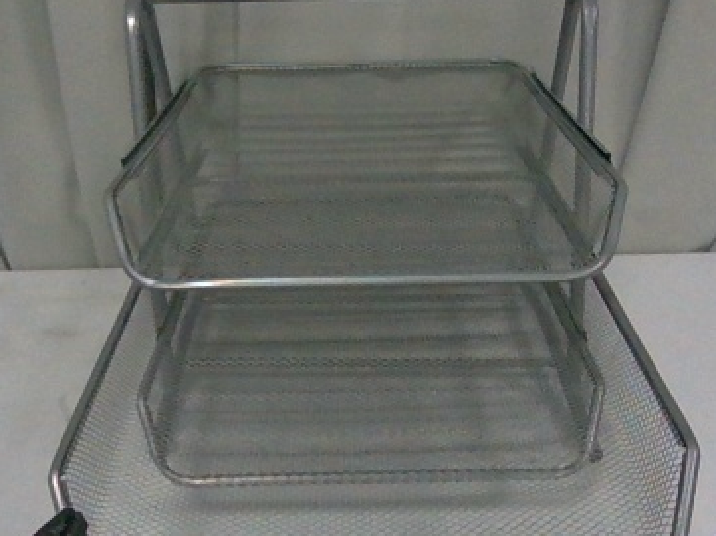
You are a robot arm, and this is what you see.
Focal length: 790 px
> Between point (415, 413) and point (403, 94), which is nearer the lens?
point (415, 413)
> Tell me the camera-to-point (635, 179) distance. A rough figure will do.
Its depth is about 73 centimetres.
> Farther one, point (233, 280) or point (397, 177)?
Point (397, 177) sits farther back.
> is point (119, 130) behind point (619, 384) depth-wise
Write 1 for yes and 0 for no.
1
